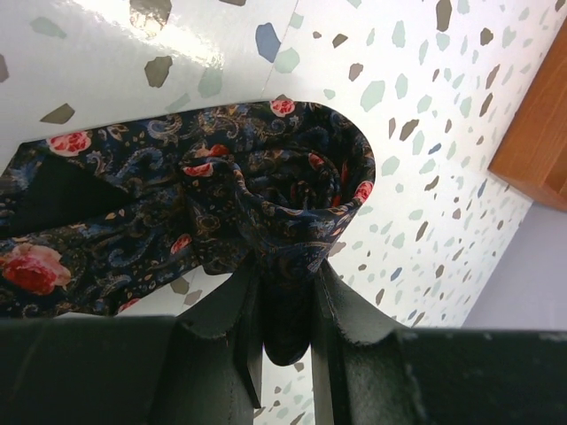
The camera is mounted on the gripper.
<question>How big is the sideways gap from the hand to the paisley necktie @ (x=115, y=208), and which way?
A. 2.5 in left
B. 2.5 in right</question>
<answer>A. 2.5 in left</answer>
